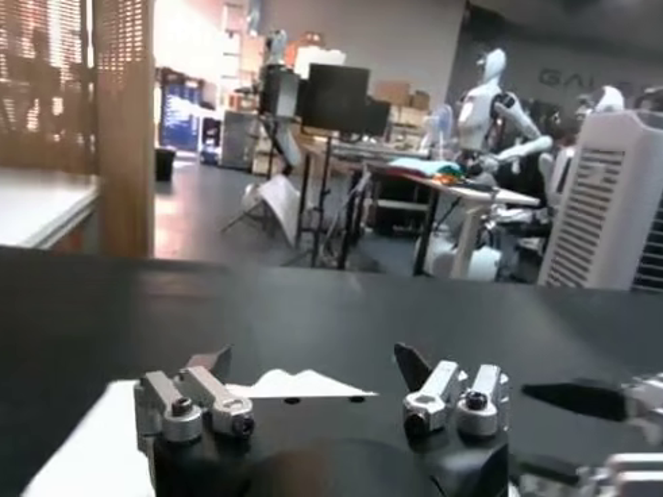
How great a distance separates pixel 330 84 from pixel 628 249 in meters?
1.531

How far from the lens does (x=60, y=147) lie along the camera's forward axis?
1222 millimetres

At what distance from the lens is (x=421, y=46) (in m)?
6.902

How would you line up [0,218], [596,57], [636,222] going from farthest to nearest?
[596,57], [636,222], [0,218]

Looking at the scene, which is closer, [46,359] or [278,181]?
[46,359]

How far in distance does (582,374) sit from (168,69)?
6.609m

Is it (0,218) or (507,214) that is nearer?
(0,218)

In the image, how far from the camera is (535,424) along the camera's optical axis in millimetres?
415

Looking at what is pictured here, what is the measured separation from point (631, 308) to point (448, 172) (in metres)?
1.321

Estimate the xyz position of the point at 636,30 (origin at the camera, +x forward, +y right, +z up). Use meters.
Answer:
(6.596, 4.309, 3.087)

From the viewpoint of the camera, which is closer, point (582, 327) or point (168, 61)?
point (582, 327)

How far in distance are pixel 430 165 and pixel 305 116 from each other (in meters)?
0.725

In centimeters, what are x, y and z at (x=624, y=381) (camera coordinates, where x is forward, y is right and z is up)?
(52.1, 32.9, -15.0)

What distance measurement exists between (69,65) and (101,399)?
1.172 metres

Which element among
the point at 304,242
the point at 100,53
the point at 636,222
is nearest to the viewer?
the point at 100,53

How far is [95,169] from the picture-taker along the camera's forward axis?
49.33 inches

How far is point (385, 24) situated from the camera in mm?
6694

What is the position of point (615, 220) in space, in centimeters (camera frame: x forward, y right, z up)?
(134.6, 82.1, 8.0)

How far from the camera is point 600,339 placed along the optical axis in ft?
2.032

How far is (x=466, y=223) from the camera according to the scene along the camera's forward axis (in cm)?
191.0

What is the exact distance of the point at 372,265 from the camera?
10.660ft

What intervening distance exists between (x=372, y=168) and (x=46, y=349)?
2021 mm

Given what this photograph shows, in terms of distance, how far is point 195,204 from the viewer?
4.191m
